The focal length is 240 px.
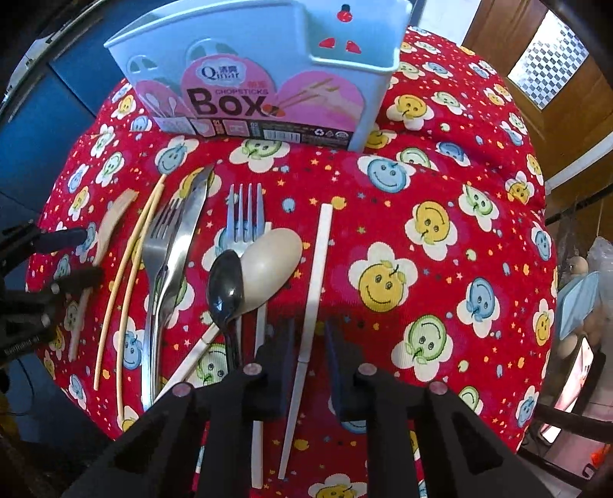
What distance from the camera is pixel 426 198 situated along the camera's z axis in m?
0.14

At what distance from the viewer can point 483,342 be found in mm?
118

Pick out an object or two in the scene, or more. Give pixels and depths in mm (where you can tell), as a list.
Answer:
- beige fork (111,221): 137 mm
- wooden door (497,58)
- beige spoon (272,260): 125 mm
- white chopstick (318,268): 126 mm

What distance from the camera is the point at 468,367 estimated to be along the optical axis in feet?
0.38

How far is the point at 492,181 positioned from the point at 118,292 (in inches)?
12.74

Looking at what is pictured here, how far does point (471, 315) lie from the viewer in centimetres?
12.1

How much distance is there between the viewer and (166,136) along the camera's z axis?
15.5cm

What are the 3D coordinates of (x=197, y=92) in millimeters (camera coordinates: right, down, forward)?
(-69, -109, 106)

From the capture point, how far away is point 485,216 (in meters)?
0.13

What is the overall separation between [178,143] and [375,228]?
16.5cm

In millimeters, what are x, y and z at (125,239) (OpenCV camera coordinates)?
(-140, -21, 141)

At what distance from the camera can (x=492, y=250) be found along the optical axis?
129mm

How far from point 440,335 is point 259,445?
0.416 feet

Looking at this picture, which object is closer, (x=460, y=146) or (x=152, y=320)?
(x=152, y=320)

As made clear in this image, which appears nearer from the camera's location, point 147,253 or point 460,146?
point 147,253

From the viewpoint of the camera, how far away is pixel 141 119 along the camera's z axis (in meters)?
0.18

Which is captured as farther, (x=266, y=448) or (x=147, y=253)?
(x=147, y=253)

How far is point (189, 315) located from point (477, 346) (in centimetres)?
18.5
